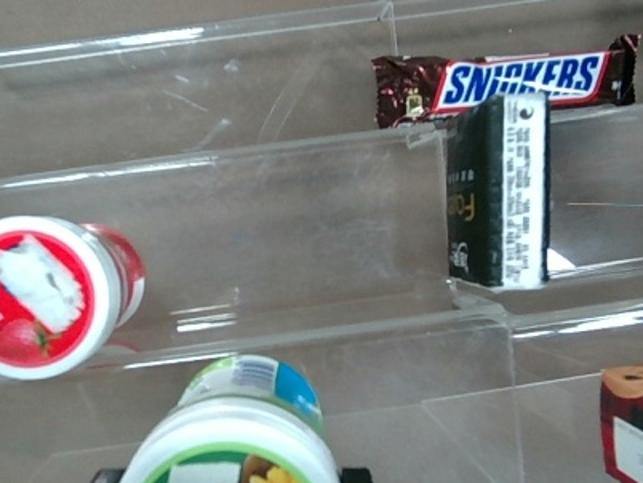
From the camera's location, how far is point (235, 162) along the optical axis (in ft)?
0.94

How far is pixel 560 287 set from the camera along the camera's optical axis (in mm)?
351

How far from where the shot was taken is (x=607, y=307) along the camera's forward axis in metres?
0.24

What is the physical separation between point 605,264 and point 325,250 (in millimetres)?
184

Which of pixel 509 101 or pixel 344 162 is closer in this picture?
pixel 509 101

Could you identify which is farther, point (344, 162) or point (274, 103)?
point (274, 103)

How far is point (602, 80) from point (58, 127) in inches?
11.99

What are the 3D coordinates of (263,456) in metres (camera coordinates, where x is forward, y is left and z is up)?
(0.129, 0.013, -0.046)

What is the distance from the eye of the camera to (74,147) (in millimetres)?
359

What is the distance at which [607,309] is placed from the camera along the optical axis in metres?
0.24

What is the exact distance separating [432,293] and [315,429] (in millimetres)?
138

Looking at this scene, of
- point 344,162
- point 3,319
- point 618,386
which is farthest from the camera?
point 344,162

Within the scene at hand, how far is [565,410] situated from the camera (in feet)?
0.79

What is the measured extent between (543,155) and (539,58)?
12.0 cm

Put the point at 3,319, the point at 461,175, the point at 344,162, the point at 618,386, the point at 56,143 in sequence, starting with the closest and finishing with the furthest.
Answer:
the point at 3,319 → the point at 618,386 → the point at 461,175 → the point at 344,162 → the point at 56,143

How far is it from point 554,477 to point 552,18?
27.8 cm

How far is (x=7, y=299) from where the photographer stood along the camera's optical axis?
19.0 cm

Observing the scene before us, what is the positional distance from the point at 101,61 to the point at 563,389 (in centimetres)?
30.2

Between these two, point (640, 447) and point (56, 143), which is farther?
point (56, 143)

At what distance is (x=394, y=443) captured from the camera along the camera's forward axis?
0.23 metres

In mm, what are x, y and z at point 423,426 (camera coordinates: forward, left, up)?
(235, -39, -71)

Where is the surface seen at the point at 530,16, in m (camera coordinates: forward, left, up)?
(0.391, -0.125, 0.136)

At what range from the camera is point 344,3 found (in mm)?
378
